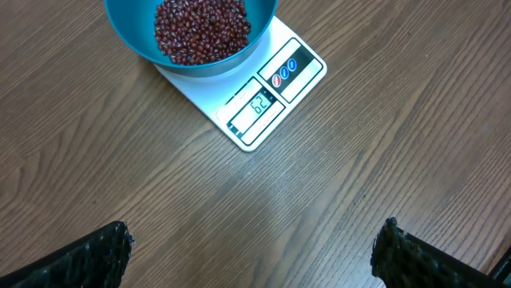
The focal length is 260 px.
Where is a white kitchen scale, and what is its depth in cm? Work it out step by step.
Location: (247, 97)
Edges: (202, 111), (284, 25)
Span in pixels = sqrt((284 - 202)**2 + (111 - 25)**2) = 119 px
Physical span ~ 15.0 cm
Depth = focal length * physical span / span in pixels = 260 * 15.0 / 119 = 32.8 cm
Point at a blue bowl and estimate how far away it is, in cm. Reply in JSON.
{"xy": [130, 13], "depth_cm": 27.1}
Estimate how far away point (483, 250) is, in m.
0.312
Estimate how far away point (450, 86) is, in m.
0.344
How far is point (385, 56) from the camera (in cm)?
34.8
